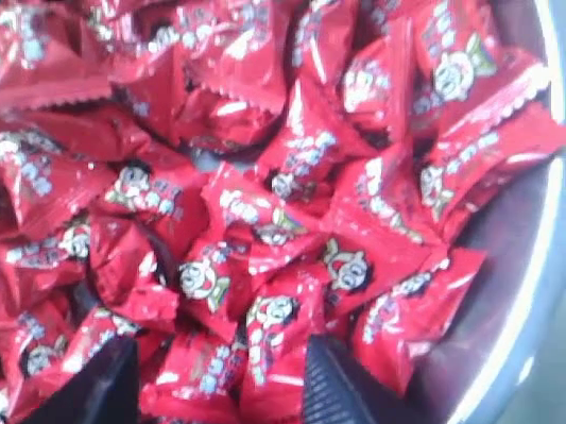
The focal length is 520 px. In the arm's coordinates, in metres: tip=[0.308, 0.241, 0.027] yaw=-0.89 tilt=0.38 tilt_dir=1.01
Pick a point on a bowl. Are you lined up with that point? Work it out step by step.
Bowl: pixel (522, 319)
Going straight down, the gripper lands at: (232, 348)
Gap right in the image ≈ 0.068 m
Gap up in the image ≈ 0.013 m
Image right, in the arm's axes = (cos(yaw), sin(yaw)) = (cos(-0.89), sin(-0.89)) = (0.629, -0.777)
Image up, in the arm's axes = (-sin(yaw), cos(yaw)) = (0.777, 0.629)
Move = gap right * image right + gap up * image up = 0.068 * (0.629, -0.777) + 0.013 * (0.777, 0.629) = (0.053, -0.045) m
Goal = tip + move = (0.308, 0.241) + (0.053, -0.045) = (0.361, 0.196) m
Length of the move = sqrt(0.053^2 + (-0.045)^2) = 0.070 m
Lined up (within 0.02 m)? 0.070 >= 0.02, so no
